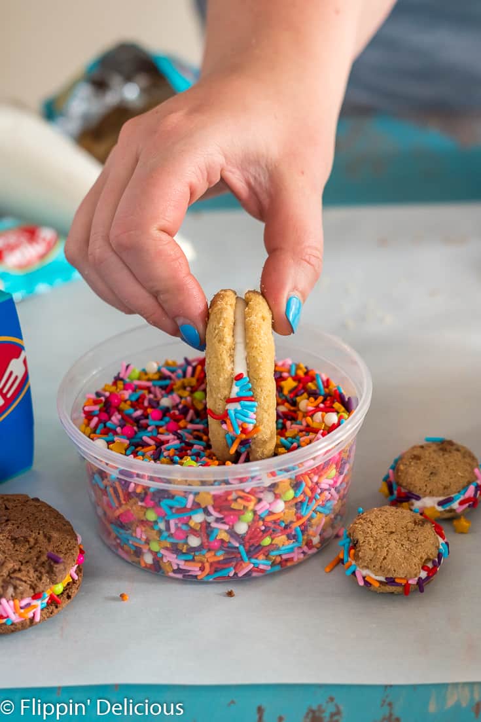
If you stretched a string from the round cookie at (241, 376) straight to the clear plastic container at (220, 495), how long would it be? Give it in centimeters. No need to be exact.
roughly 4 cm

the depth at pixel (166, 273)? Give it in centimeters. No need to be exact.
roughly 46 cm

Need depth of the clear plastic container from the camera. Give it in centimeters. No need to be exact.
roughly 45 cm

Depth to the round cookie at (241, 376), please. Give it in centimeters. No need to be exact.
roughly 45 cm

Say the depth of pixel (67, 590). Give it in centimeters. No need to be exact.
roughly 45 cm

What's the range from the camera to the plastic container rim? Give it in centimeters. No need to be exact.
roughly 44 cm

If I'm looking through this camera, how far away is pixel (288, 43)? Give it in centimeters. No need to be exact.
roughly 52 cm

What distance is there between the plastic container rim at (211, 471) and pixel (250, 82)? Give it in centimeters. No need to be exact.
roughly 17 cm

